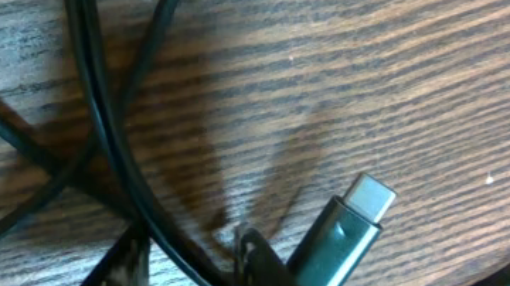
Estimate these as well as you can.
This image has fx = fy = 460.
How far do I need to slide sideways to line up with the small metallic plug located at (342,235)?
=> 2.8cm to the right
